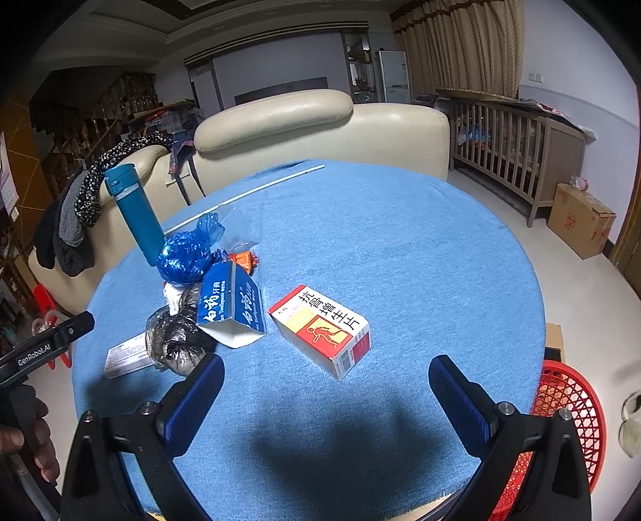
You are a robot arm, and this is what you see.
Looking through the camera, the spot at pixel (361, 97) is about 359.4 centimetres away.
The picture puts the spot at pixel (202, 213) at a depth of 57.7 centimetres.
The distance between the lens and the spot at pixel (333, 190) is 53.4 centimetres.
